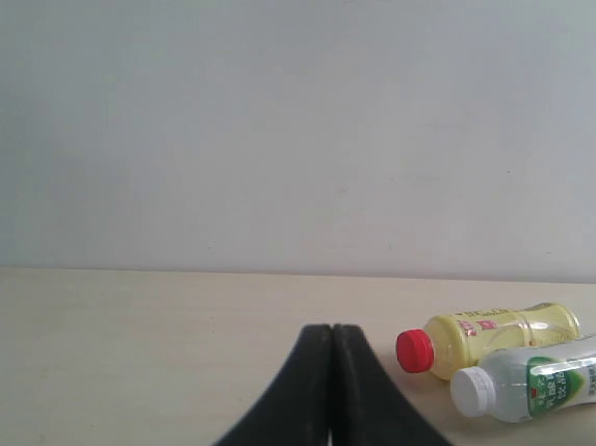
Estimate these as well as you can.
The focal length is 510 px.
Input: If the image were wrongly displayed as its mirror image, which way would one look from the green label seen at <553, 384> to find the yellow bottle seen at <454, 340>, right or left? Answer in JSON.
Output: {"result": "right"}
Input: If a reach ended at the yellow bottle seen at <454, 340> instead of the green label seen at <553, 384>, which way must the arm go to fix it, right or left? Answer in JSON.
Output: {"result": "right"}
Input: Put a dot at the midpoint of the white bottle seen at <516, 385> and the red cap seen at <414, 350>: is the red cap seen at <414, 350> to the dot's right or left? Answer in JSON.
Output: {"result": "left"}
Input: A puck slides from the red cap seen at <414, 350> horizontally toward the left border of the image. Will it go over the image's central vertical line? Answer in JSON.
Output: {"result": "yes"}
